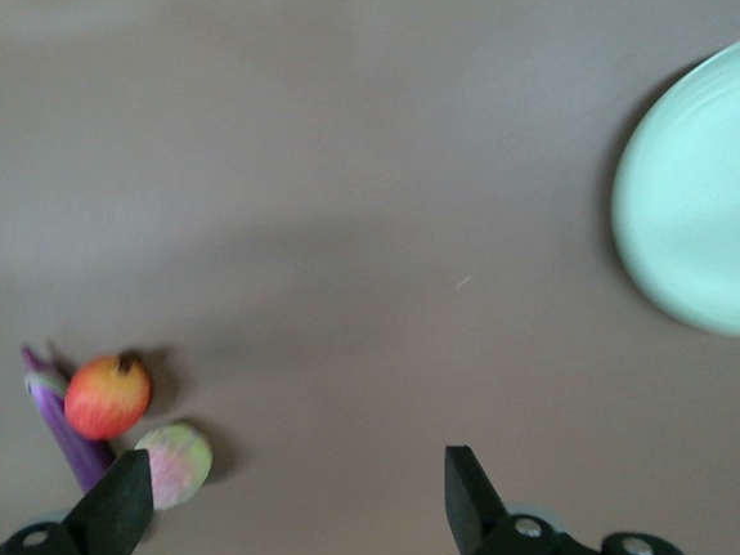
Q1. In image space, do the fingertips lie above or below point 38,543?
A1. Above

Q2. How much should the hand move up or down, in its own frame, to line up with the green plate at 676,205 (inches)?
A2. 3.5 in up

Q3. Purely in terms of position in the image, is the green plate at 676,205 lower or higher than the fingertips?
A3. Higher

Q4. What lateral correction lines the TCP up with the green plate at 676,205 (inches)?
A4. 11.5 in to the right

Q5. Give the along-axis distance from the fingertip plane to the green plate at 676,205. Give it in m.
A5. 0.244 m

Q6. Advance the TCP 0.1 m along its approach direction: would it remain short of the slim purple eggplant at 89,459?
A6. Yep

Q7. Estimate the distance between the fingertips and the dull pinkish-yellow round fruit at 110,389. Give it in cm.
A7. 35.6 cm

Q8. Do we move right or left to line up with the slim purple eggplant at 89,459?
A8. Left

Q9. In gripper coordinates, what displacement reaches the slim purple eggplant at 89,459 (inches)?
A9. 9.3 in to the left, 6.6 in down and 13.0 in forward

